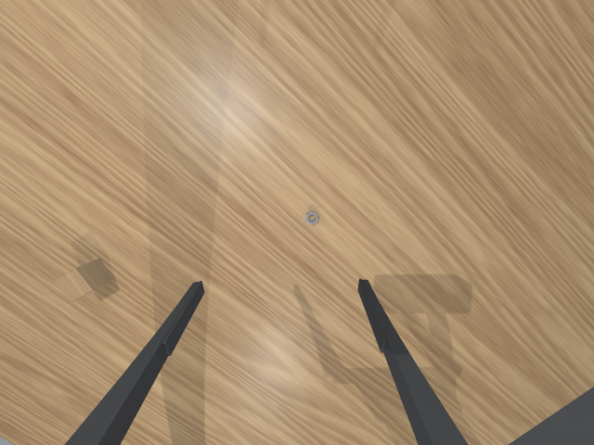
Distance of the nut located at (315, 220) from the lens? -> Around 10in.
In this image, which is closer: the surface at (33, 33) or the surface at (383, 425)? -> The surface at (33, 33).
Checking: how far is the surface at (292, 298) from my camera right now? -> Around 11in.
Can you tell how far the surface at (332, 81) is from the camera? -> Around 9in.
